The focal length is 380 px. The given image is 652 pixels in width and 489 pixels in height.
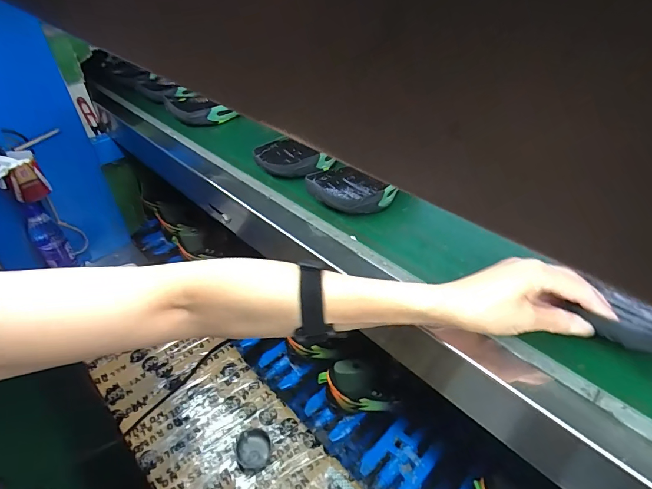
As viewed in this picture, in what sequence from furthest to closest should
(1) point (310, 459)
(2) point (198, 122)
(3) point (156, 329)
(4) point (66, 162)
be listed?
(4) point (66, 162) → (2) point (198, 122) → (1) point (310, 459) → (3) point (156, 329)

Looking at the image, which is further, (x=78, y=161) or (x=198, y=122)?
(x=78, y=161)

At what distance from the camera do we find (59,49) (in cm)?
75.7

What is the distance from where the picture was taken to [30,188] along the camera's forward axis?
0.73 metres

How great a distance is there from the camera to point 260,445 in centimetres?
63.9

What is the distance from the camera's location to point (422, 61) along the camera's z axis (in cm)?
28.4

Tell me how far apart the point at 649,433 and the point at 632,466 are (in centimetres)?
4.1

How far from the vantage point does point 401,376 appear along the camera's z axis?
66.2 centimetres

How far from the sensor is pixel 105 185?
90.0cm

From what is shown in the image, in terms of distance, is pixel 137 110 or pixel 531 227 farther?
pixel 137 110

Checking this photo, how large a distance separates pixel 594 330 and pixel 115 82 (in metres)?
1.03

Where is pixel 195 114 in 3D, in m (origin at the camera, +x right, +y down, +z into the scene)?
(-0.257, -0.257, 0.721)

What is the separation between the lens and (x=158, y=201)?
1.05m

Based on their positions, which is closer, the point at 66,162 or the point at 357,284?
the point at 357,284

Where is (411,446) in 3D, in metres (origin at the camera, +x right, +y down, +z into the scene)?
(0.151, 0.359, 0.685)

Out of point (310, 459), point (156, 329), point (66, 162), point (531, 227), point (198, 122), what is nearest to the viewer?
point (156, 329)

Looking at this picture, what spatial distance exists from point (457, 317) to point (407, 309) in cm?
4.3

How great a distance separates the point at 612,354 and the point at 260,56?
1.374ft

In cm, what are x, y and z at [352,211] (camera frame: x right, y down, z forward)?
(3.5, -4.5, 50.7)

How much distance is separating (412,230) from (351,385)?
1.044 feet

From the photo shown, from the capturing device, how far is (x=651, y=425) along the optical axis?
1.045ft

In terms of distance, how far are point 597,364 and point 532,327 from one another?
0.12 meters

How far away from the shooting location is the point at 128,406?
2.266ft
